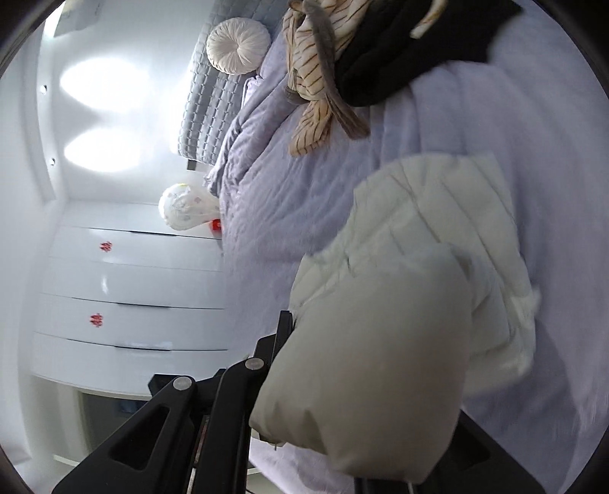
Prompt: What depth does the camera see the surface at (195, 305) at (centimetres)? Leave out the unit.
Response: 185.3

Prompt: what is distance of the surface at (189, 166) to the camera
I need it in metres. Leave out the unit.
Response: 1.844

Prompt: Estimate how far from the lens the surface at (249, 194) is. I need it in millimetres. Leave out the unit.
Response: 1054

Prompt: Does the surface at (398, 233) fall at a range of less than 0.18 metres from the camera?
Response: No.

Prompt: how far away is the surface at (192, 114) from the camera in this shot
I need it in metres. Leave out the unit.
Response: 1.236

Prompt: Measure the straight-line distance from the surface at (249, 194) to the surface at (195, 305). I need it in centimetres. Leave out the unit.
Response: 124.3

